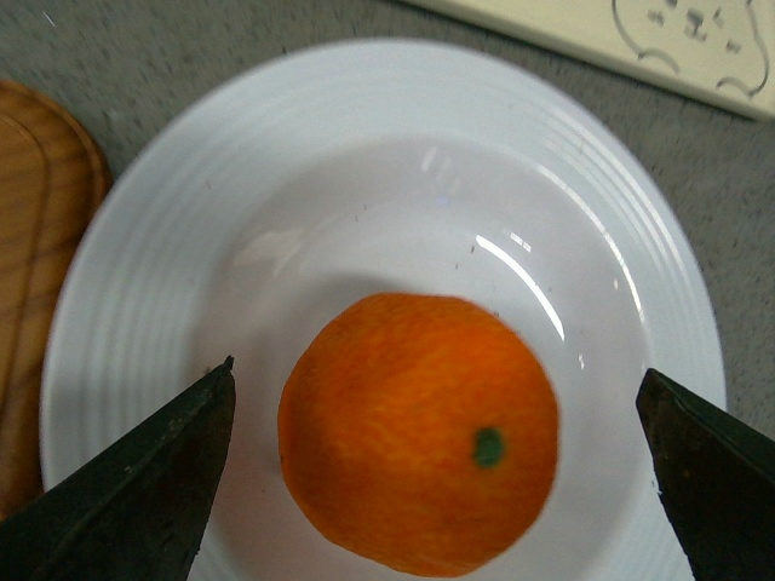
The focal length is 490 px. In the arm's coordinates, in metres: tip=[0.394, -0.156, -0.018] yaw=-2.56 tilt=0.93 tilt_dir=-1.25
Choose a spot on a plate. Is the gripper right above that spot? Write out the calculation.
Plate: at (351, 170)
Where the gripper would land: (436, 385)
Gap right in the image ≈ -0.012 m
Gap up in the image ≈ 0.073 m
Image right, in the arm's axes = (cos(yaw), sin(yaw)) = (cos(-2.56), sin(-2.56)) = (-0.836, -0.549)
Image up, in the arm's axes = (-sin(yaw), cos(yaw)) = (0.549, -0.836)
Move = gap right * image right + gap up * image up = -0.012 * (-0.836, -0.549) + 0.073 * (0.549, -0.836) = (0.050, -0.054) m
Goal = tip + move = (0.394, -0.156) + (0.050, -0.054) = (0.444, -0.210) m
Distance to move = sqrt(0.050^2 + (-0.054)^2) = 0.074 m
Lined up (within 0.02 m)? 0.074 >= 0.02, so no
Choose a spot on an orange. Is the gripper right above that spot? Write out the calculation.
Orange: at (418, 414)
Where the gripper would land: (436, 385)
Gap right in the image ≈ -0.005 m
Gap up in the image ≈ -0.006 m
Image right, in the arm's axes = (cos(yaw), sin(yaw)) = (cos(-2.56), sin(-2.56)) = (-0.836, -0.549)
Image up, in the arm's axes = (-sin(yaw), cos(yaw)) = (0.549, -0.836)
Move = gap right * image right + gap up * image up = -0.005 * (-0.836, -0.549) + (-0.006) * (0.549, -0.836) = (0.001, 0.008) m
Goal = tip + move = (0.394, -0.156) + (0.001, 0.008) = (0.395, -0.148) m
Distance to move = sqrt(0.001^2 + 0.008^2) = 0.008 m
Lined up (within 0.02 m)? 0.008 < 0.02, so yes
